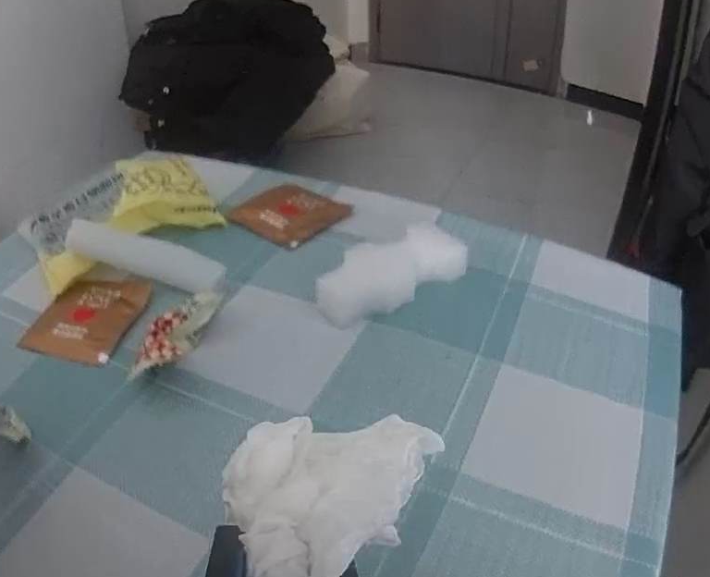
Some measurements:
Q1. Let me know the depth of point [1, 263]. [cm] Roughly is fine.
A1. 34 centimetres

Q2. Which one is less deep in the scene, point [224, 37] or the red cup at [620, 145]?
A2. No red cup in view

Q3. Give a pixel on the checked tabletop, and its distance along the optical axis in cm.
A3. [546, 403], 25 centimetres

